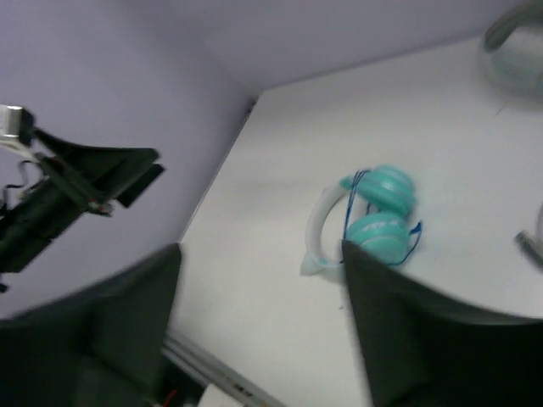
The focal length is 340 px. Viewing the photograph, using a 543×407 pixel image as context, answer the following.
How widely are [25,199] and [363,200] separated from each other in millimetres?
458

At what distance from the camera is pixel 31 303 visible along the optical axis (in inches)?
27.95

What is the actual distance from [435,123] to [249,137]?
46.9 cm

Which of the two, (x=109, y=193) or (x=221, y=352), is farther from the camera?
(x=221, y=352)

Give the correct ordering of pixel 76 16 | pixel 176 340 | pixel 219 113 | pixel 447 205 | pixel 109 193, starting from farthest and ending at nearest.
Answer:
pixel 219 113 > pixel 76 16 > pixel 176 340 > pixel 447 205 > pixel 109 193

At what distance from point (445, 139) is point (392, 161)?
0.085 meters

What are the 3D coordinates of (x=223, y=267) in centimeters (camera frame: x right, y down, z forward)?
(-10.1, 12.5, 68.1)

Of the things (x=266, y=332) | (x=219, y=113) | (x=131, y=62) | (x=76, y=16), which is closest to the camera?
(x=266, y=332)

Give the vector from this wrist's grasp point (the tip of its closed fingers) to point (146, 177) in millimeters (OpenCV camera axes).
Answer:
(-159, -56, 285)

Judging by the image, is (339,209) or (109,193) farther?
(339,209)

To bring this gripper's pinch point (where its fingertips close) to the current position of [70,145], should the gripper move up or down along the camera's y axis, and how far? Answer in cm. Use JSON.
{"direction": "up", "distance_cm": 8.1}

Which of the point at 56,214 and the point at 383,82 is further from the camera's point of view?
the point at 383,82

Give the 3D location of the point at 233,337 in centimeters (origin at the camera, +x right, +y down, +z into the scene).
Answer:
(-6.8, 22.6, 57.3)

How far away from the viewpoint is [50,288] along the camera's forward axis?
2.399 feet

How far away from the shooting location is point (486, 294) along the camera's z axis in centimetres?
37.9

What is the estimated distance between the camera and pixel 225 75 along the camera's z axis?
1010mm

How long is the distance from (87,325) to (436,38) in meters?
0.764

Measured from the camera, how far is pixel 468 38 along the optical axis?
58.9 centimetres

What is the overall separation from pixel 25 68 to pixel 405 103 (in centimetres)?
75.6

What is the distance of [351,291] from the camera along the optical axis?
0.132m

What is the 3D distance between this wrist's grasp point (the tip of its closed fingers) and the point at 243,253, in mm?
526

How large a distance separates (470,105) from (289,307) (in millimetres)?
425

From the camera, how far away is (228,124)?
1.027 meters

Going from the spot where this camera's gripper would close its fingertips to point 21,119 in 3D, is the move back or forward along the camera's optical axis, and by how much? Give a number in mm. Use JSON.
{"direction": "forward", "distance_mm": 194}

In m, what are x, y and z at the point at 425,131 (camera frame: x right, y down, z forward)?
(0.248, -0.121, 0.543)

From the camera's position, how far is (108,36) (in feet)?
2.563

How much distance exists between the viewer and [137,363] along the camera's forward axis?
9.8 centimetres
